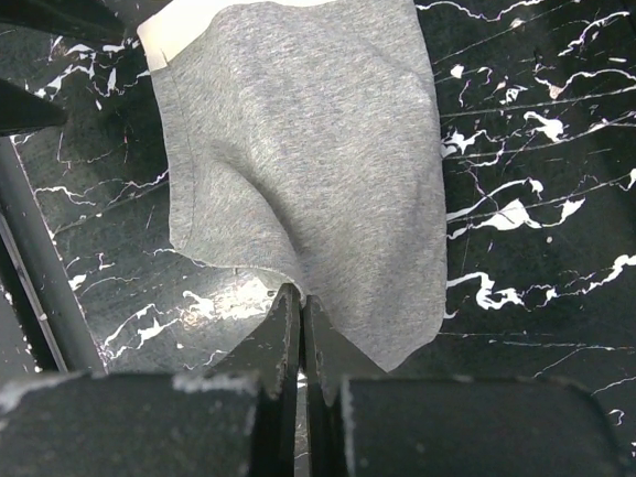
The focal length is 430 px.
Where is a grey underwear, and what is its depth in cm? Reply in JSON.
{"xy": [303, 144], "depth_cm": 20.9}
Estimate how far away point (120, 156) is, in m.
0.255
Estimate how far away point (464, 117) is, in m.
0.223
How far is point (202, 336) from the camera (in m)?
0.255
